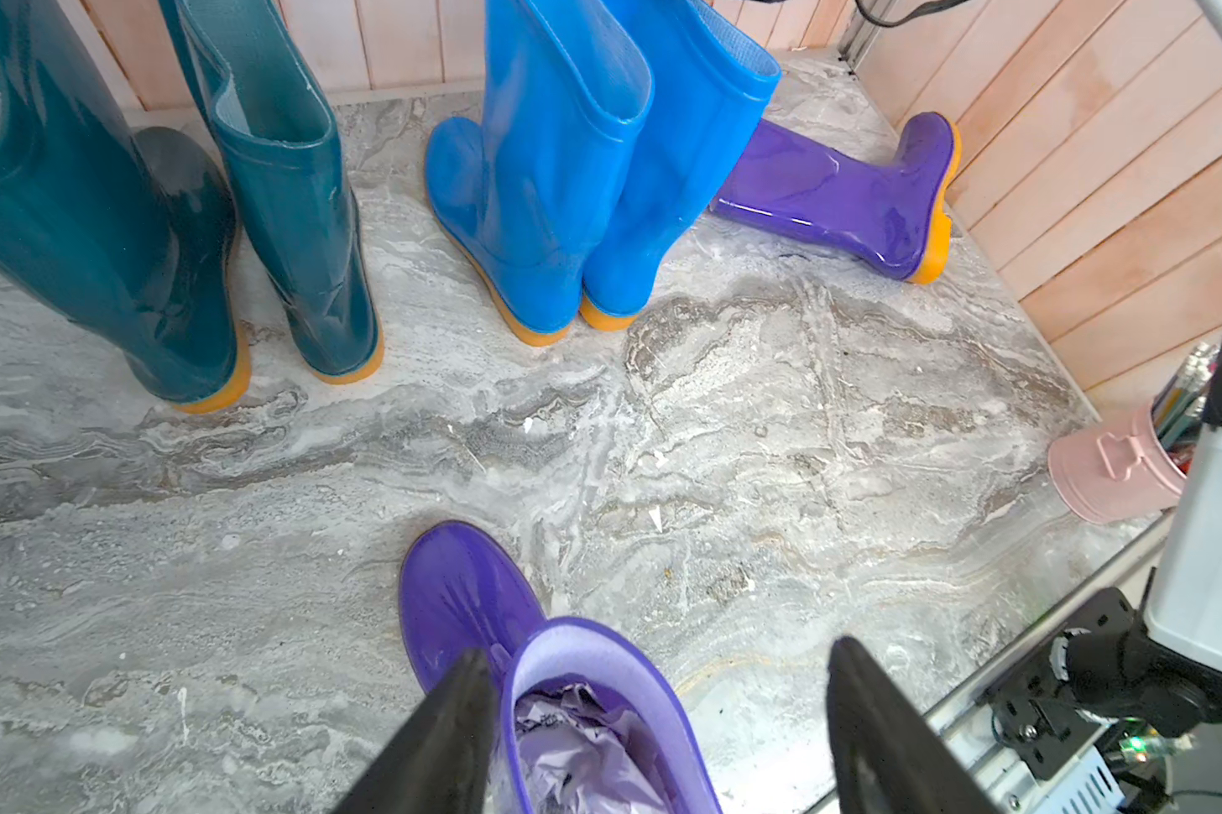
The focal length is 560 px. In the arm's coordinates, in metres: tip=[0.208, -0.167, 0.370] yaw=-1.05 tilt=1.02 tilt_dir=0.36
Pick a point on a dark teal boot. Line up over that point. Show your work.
Dark teal boot: at (258, 96)
Where the gripper would land: (531, 688)
Error right in the picture ≈ -0.153 m
Error up in the picture ≈ 0.202 m
Picture right, in the arm's axes = (cos(yaw), sin(yaw)) = (cos(-1.05), sin(-1.05)) = (0.498, -0.867)
Picture up, in the arm's axes = (-sin(yaw), cos(yaw)) = (0.867, 0.498)
Move = error right * picture right + error up * picture up = -0.153 * (0.498, -0.867) + 0.202 * (0.867, 0.498) = (0.099, 0.233) m
Goal = tip + move = (0.208, -0.167) + (0.099, 0.233) = (0.307, 0.066) m
Distance to move = sqrt(0.099^2 + 0.233^2) = 0.253 m
Lined up before moving (within 0.02 m)? 0.253 >= 0.02, so no
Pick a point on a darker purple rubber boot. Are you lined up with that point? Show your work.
Darker purple rubber boot: at (466, 593)
Where the gripper would land: (531, 688)
Error right in the picture ≈ -0.050 m
Error up in the picture ≈ 0.049 m
Picture right, in the arm's axes = (cos(yaw), sin(yaw)) = (cos(-1.05), sin(-1.05)) = (0.498, -0.867)
Picture up, in the arm's axes = (-sin(yaw), cos(yaw)) = (0.867, 0.498)
Move = error right * picture right + error up * picture up = -0.050 * (0.498, -0.867) + 0.049 * (0.867, 0.498) = (0.018, 0.068) m
Goal = tip + move = (0.208, -0.167) + (0.018, 0.068) = (0.226, -0.099) m
Distance to move = sqrt(0.018^2 + 0.068^2) = 0.070 m
Lined up (within 0.02 m)? 0.070 >= 0.02, so no
